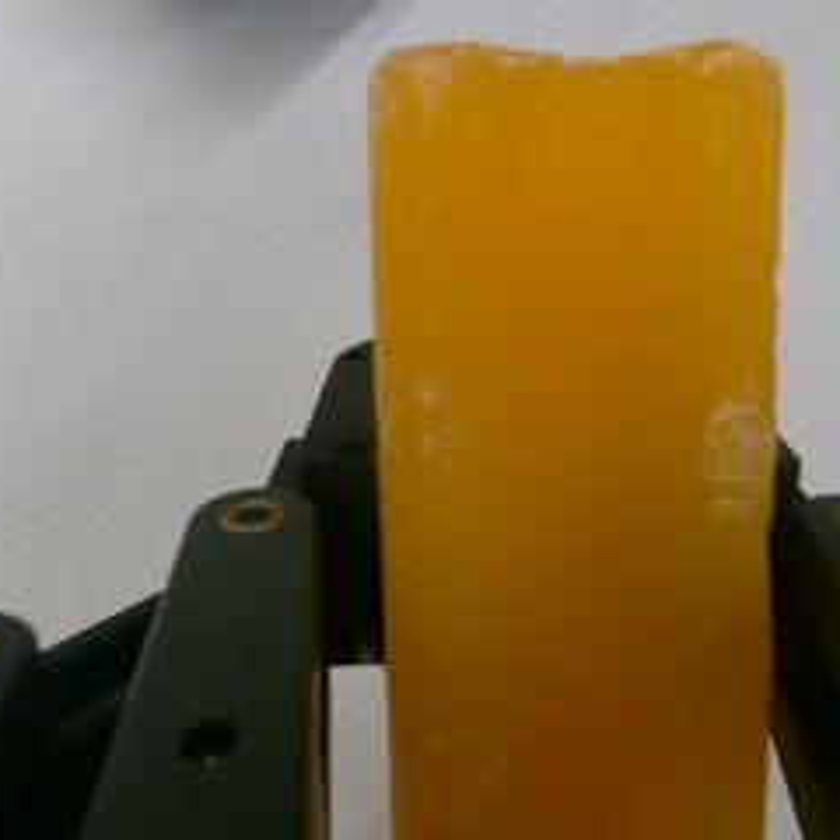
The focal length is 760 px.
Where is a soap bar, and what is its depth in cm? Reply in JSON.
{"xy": [575, 176], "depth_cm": 6.7}
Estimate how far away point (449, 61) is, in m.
0.066
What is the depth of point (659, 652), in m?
0.073
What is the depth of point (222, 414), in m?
0.195
